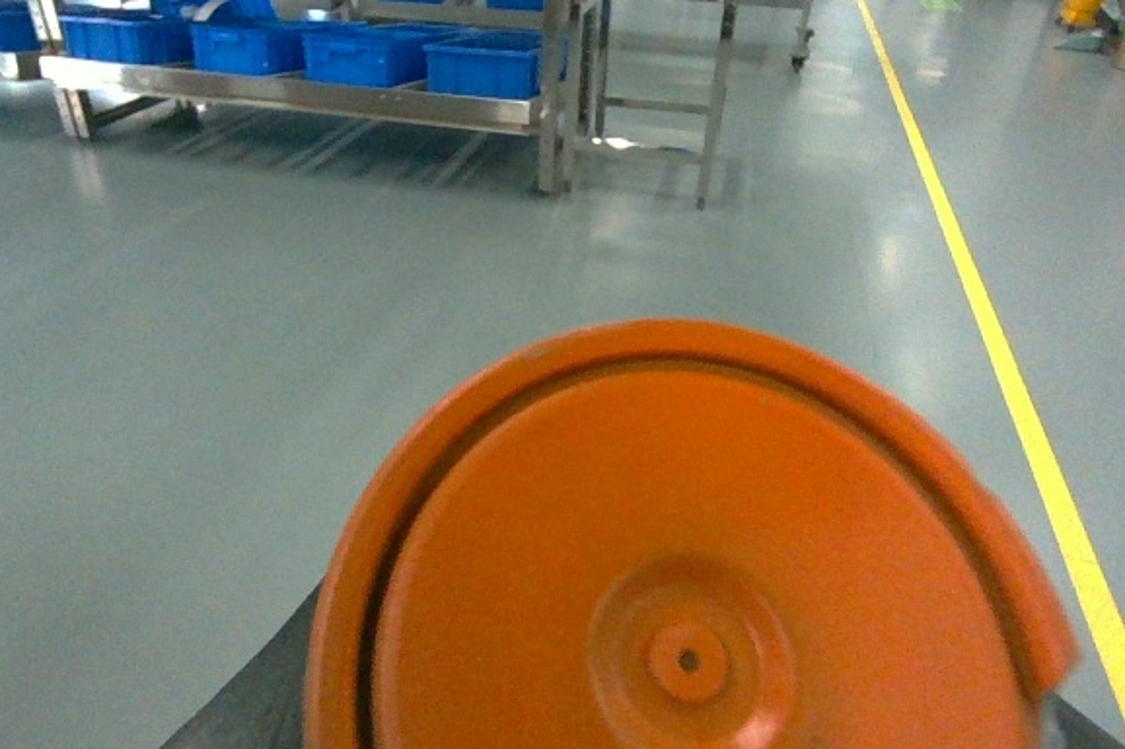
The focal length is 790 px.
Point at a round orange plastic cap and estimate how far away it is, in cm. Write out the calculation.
Pixel: (688, 553)
Edge pixels: (341, 537), (1024, 537)
Size in pixels = 1024 - 341 = 683 px
True size ≈ 6.4 cm
Distance = focal length × true size / size in pixels = 790 × 6.4 / 683 = 7.4 cm
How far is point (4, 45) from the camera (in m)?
2.878
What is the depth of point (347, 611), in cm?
7.4
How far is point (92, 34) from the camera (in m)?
2.776
